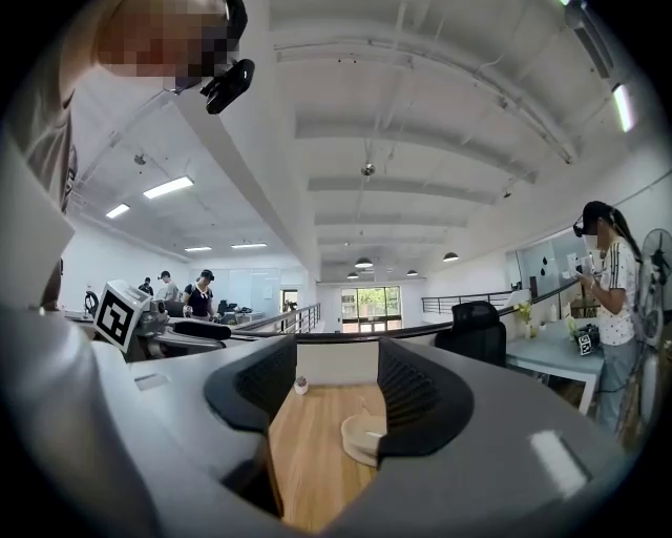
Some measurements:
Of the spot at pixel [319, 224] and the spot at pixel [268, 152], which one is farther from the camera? The spot at pixel [319, 224].
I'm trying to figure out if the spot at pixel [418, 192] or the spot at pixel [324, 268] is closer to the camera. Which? The spot at pixel [418, 192].
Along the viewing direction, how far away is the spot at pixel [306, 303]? 5.61 m.
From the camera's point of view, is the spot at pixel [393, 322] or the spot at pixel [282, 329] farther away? The spot at pixel [393, 322].
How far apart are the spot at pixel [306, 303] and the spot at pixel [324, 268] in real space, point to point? 1.99 m.
